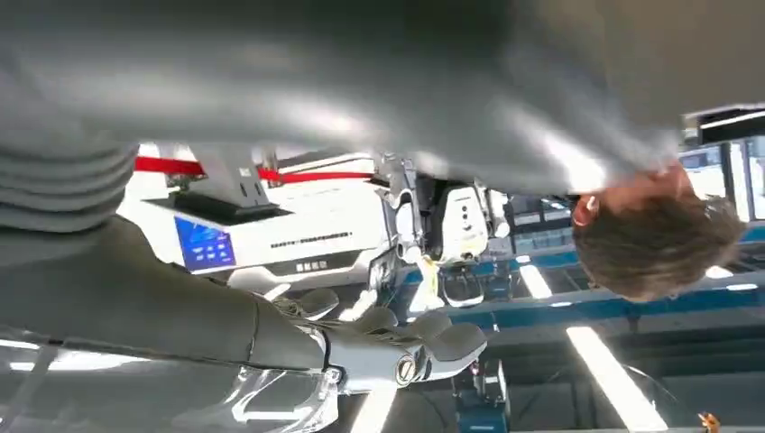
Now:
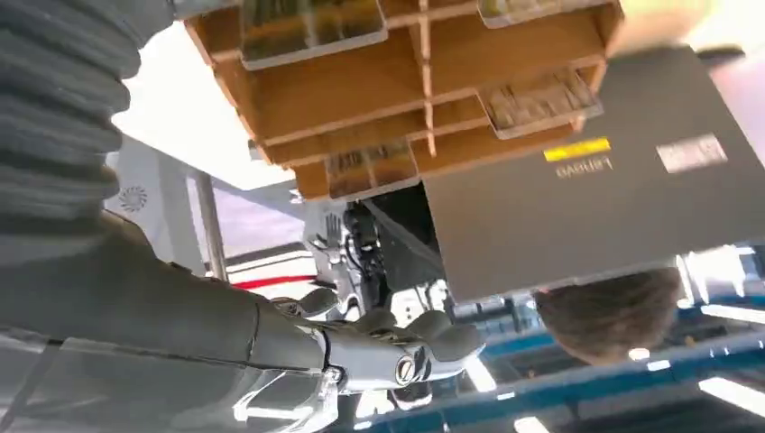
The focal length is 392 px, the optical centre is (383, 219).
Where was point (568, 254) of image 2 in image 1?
[728, 77]
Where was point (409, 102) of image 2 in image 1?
out of view
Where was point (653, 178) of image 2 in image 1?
out of view
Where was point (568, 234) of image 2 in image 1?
[734, 43]
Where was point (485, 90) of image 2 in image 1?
out of view
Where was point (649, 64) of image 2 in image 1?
out of view
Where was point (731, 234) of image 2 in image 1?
out of view
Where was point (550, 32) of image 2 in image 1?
out of view
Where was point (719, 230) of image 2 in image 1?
out of view
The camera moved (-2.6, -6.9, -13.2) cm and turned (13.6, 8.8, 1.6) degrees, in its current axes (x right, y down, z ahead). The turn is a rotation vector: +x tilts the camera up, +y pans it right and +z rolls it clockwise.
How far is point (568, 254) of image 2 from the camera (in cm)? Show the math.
Same point in image 1: (728, 77)
Lens distortion: small
With the camera's turn undone = (728, 77) rotated by (-13.6, -8.8, -1.6) degrees = (617, 178)
Shift in y = 178 - 254 = -76 px
Pixels from centre = 178 - 219 = -41 px
Depth = (focal length × move down - pixels from centre × move ahead) / shift = (392 × (-6.9) - (-41) × (-13.2)) / (-76) = (-2704.8 - 541.2) / (-76) = -3246 / (-76) = 42.7 cm
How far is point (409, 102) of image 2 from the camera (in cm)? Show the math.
Same point in image 1: out of view, so can't triangulate
Depth ≈ 22.4 cm
